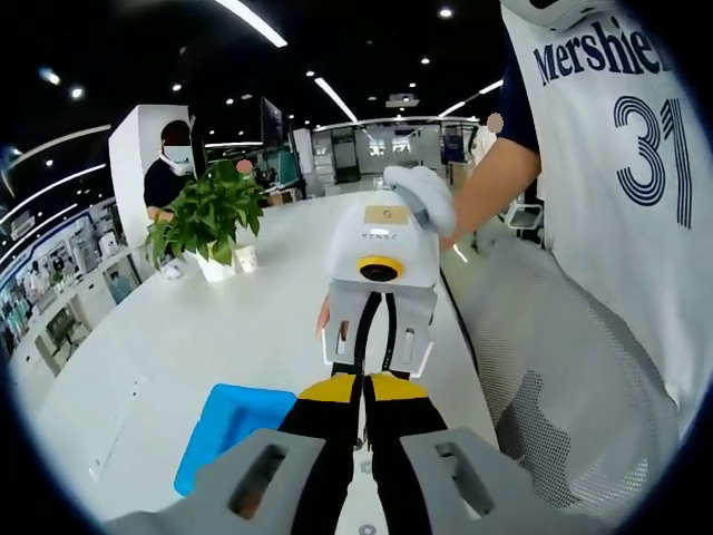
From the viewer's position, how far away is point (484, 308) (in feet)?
1.068

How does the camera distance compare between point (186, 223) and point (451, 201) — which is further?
point (186, 223)

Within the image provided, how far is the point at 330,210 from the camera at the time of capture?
1276mm

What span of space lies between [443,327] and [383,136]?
5.953 meters

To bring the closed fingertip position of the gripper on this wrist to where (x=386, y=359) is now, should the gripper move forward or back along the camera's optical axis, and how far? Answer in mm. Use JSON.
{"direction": "forward", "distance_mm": 44}

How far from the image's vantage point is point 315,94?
3.719 meters

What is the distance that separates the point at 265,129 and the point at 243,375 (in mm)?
1591

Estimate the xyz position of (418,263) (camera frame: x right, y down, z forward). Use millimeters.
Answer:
(34, -4, 135)

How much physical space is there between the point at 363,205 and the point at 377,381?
9.6 cm

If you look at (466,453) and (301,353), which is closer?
(466,453)

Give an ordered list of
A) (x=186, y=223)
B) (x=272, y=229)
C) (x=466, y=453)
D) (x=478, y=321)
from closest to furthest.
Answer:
(x=466, y=453) → (x=478, y=321) → (x=186, y=223) → (x=272, y=229)

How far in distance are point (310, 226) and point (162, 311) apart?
2.306 feet

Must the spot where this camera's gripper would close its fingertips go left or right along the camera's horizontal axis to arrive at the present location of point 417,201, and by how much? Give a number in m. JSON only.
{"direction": "right", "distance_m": 0.031}

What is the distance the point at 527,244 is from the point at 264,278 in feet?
1.993

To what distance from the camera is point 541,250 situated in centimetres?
24.4

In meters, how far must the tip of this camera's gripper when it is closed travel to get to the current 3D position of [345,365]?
0.049

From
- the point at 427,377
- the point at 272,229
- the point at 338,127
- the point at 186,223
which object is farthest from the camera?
the point at 338,127

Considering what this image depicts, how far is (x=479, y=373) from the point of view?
28.4 centimetres

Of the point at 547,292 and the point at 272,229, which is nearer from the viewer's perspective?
the point at 547,292

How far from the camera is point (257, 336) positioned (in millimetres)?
400

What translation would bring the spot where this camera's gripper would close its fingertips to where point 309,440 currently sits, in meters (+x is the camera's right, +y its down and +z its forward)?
(-0.018, -0.009, -0.062)

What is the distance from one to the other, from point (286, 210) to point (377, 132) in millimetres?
4854

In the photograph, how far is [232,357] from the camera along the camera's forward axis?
349 mm

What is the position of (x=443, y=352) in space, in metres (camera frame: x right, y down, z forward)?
(0.123, 0.122, 0.317)

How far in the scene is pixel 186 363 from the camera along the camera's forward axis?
330mm

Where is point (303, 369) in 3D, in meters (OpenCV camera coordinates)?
(-0.085, 0.149, 0.323)

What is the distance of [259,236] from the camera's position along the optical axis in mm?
995
